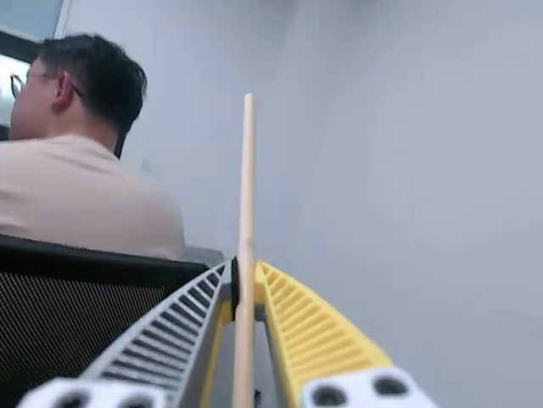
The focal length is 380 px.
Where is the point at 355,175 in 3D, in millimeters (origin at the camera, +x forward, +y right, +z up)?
(1136, 274, 69)

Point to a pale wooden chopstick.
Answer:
(248, 188)

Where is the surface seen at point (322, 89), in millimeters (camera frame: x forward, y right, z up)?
(1318, 207, 372)

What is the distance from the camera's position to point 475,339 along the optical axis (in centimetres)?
77.9

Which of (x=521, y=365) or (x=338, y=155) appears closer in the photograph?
(x=521, y=365)

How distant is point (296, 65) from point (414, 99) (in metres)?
0.58

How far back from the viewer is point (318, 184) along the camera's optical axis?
1273 mm

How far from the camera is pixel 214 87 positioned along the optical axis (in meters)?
1.48

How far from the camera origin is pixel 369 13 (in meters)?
1.17

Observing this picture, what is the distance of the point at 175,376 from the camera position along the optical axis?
0.08m

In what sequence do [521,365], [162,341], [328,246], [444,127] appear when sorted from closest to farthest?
[162,341], [521,365], [444,127], [328,246]

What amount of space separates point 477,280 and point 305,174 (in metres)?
0.67

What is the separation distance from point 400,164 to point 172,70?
91.8cm

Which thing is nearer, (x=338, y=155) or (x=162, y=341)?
(x=162, y=341)

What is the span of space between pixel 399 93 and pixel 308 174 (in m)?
0.41

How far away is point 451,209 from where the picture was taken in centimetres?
85.8

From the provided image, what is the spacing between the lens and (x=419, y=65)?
985 millimetres

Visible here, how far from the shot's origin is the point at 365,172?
110.0 centimetres
